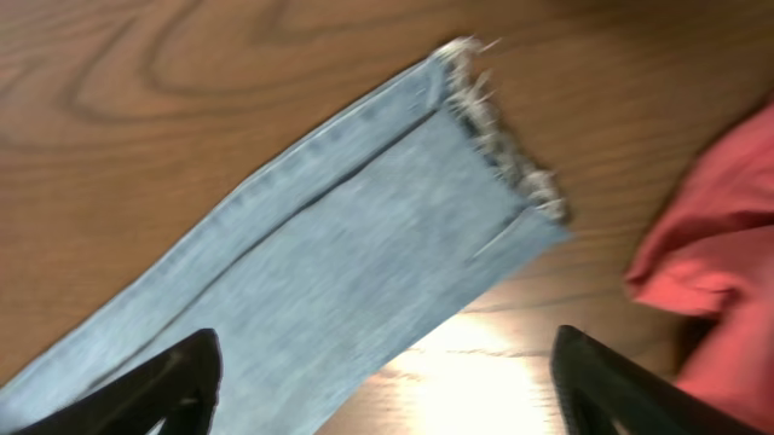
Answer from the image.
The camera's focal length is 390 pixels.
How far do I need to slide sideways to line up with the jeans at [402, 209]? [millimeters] right 11
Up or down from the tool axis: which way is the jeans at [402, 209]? down
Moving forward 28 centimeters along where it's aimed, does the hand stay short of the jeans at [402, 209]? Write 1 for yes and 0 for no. 0
